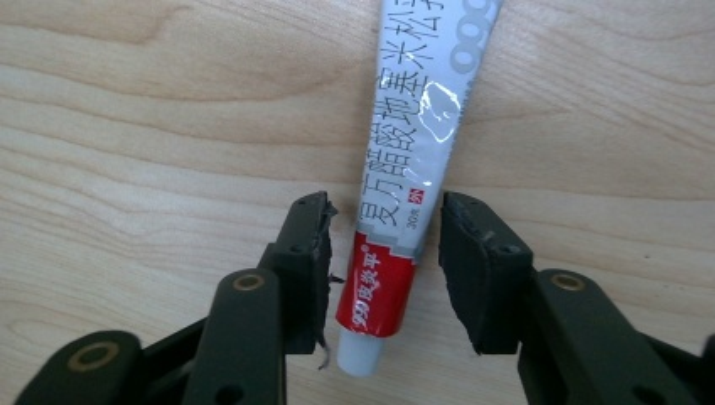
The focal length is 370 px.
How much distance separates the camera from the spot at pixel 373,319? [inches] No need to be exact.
4
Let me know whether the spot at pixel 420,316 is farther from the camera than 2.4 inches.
Yes
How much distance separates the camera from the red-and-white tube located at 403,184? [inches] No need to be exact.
4
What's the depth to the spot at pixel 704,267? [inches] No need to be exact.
4
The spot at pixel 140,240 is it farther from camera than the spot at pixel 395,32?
Yes
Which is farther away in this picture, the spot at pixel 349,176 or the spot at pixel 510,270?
spot at pixel 349,176
